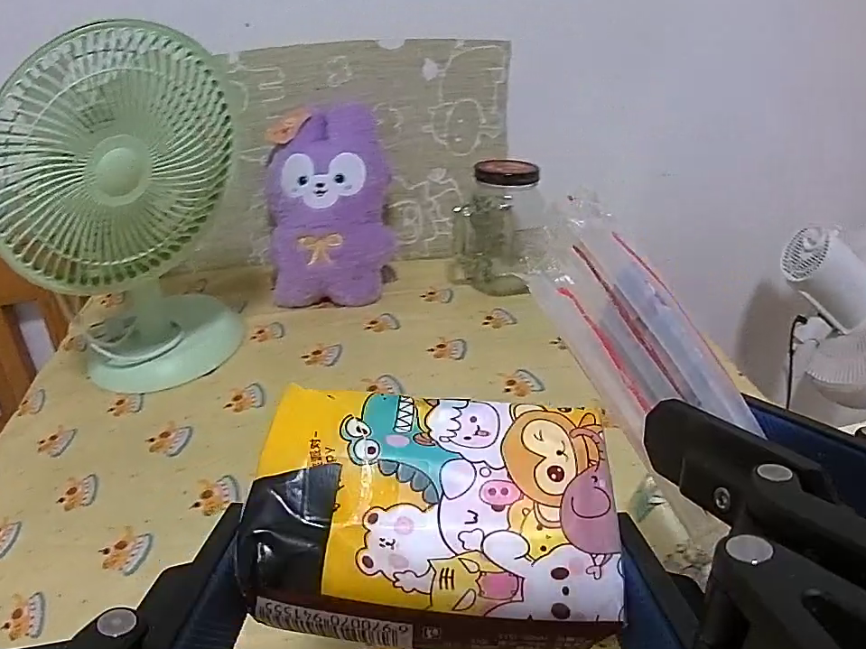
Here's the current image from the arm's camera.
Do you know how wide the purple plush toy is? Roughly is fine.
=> about 12 centimeters
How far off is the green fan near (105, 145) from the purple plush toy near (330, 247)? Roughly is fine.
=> about 28 centimeters
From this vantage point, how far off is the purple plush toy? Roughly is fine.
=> about 57 centimeters
